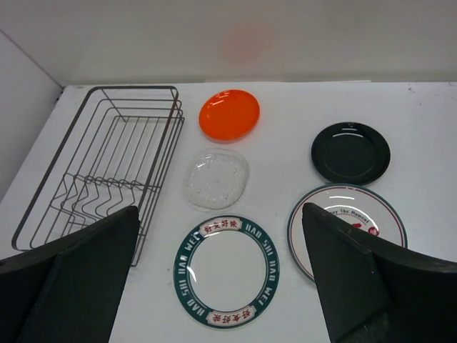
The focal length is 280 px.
Which way should the wrist camera pan, right or left, to bring the dish rack at (x=103, y=171) to the middle of the image?
left
To lose sight of the dish rack at (x=103, y=171) as quickly as possible by panning, which way should the camera go, right or left?
right
